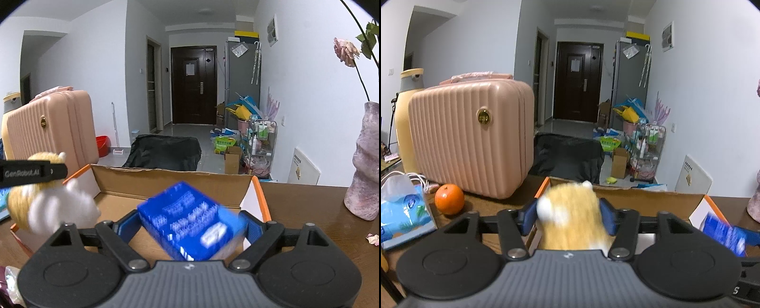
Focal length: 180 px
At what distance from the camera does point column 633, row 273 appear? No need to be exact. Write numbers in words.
forty-seven millimetres

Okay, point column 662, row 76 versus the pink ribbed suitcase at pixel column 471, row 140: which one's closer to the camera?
the pink ribbed suitcase at pixel column 471, row 140

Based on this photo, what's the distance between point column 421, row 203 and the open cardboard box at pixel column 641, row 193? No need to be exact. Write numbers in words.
three hundred ninety-nine millimetres

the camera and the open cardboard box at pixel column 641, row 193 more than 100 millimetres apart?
yes

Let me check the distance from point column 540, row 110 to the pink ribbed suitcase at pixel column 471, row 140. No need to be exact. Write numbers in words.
three thousand seven hundred twenty millimetres

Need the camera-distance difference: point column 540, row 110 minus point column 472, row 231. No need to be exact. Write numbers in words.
three thousand seven hundred fifty-eight millimetres

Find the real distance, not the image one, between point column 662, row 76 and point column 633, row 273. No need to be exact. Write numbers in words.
two thousand three hundred forty-nine millimetres

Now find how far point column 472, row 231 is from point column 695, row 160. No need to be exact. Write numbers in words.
one thousand three hundred seventy-eight millimetres

